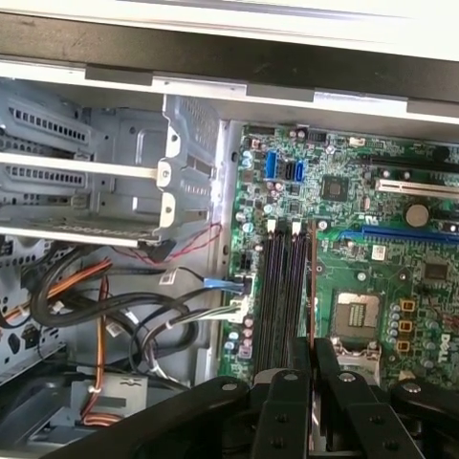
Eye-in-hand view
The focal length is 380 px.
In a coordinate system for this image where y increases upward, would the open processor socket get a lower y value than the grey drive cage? Yes.
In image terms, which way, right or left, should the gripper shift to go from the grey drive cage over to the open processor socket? Right.
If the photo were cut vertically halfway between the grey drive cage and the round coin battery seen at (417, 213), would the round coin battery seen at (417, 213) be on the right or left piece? Right.
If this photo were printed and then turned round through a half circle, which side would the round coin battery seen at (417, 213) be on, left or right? Left.
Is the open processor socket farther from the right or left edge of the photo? Left.
